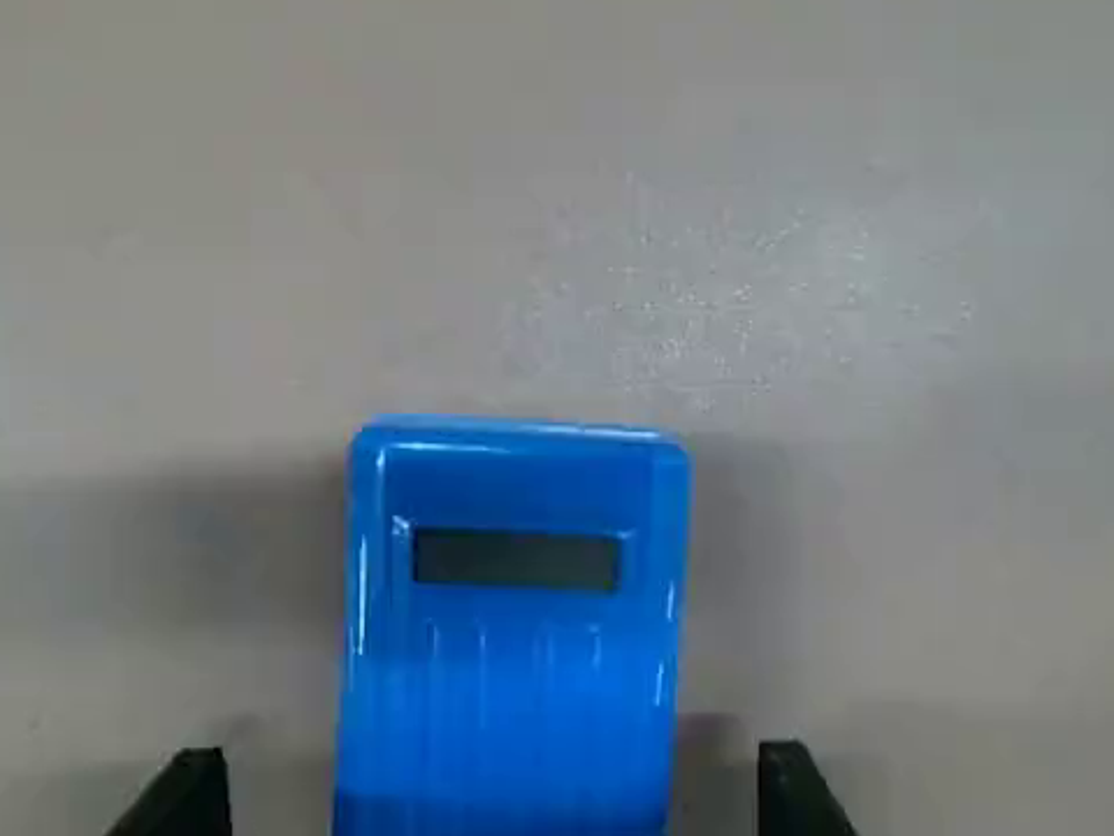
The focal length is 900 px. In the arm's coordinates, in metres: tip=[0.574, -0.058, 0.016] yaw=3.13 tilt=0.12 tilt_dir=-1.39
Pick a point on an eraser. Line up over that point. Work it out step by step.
Eraser: pixel (511, 711)
Where the gripper would land: (501, 750)
Gap right in the image ≈ 0.004 m
Gap up in the image ≈ 0.014 m
Image right, in the arm's axes = (cos(yaw), sin(yaw)) = (cos(3.13), sin(3.13)) = (-1.000, 0.012)
Image up, in the arm's axes = (-sin(yaw), cos(yaw)) = (-0.012, -1.000)
Move = gap right * image right + gap up * image up = 0.004 * (-1.000, 0.012) + 0.014 * (-0.012, -1.000) = (-0.004, -0.014) m
Goal = tip + move = (0.574, -0.058) + (-0.004, -0.014) = (0.570, -0.072) m
Distance to move = sqrt((-0.004)^2 + (-0.014)^2) = 0.015 m
Lined up before moving (within 0.02 m)? 0.015 < 0.02, so yes
